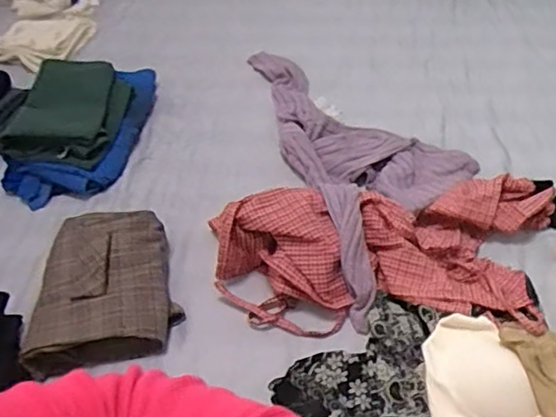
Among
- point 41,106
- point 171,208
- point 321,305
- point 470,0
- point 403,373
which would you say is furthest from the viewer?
point 470,0

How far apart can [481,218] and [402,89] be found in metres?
0.461

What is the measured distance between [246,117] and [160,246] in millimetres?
374

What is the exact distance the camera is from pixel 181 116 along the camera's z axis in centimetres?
144.1

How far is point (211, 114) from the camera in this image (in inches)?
55.64

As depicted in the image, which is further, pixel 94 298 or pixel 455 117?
pixel 455 117

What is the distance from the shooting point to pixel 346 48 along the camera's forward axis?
151.2cm

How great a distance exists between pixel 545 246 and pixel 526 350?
254 mm

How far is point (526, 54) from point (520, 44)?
0.039 metres

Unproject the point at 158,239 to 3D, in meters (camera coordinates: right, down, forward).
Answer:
(-0.206, 0.055, 1.101)

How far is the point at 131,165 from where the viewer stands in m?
1.333

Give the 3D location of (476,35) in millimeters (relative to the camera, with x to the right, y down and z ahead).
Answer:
(489, -426, 1507)

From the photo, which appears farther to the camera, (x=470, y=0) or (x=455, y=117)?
(x=470, y=0)

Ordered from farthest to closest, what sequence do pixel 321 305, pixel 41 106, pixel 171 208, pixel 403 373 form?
pixel 41 106, pixel 171 208, pixel 321 305, pixel 403 373

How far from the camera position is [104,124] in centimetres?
131.6

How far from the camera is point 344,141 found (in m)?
1.237

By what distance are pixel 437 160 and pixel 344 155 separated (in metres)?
0.182

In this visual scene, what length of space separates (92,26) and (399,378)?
131.8 centimetres

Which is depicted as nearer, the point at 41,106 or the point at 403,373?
the point at 403,373

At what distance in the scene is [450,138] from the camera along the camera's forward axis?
124.5cm

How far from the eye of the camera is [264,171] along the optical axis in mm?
1218

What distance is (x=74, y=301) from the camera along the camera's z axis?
3.377 feet

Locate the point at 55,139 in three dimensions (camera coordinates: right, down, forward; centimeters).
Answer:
(-43.9, -13.6, 128.3)
